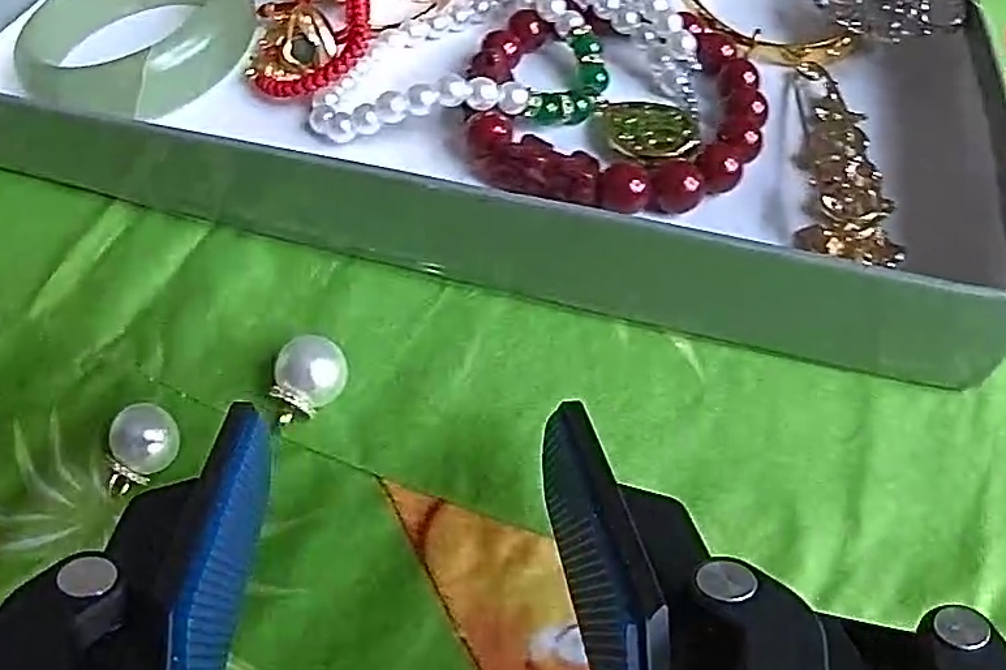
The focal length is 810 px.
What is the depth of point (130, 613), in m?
0.076
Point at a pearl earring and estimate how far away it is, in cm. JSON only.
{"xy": [309, 372], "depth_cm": 14.7}
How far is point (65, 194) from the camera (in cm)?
20.4
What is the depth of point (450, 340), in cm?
15.9
